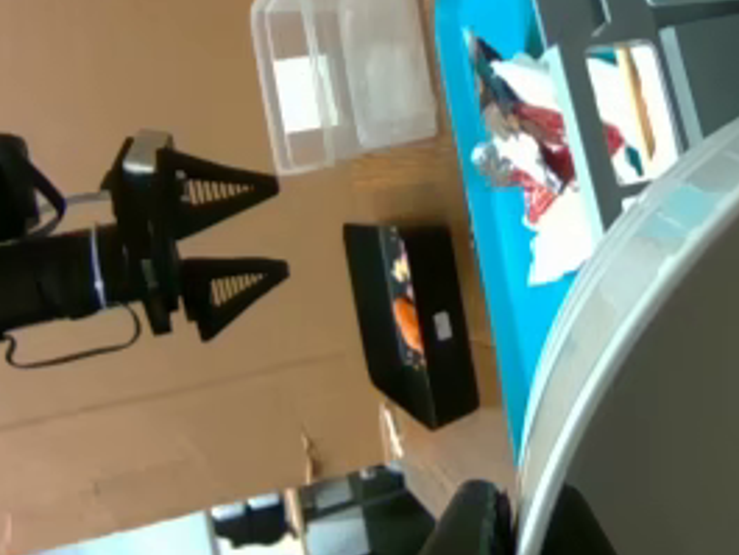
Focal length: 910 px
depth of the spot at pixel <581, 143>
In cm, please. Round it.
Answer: 29 centimeters
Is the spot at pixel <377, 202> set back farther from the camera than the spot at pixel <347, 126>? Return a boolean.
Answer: true
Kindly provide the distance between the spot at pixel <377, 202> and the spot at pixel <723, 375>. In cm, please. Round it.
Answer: 90 centimeters
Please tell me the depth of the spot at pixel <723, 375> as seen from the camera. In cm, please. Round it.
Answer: 12 centimeters
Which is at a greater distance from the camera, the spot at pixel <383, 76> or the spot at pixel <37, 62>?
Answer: the spot at pixel <37, 62>
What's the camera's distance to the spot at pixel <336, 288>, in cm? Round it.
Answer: 116 centimeters
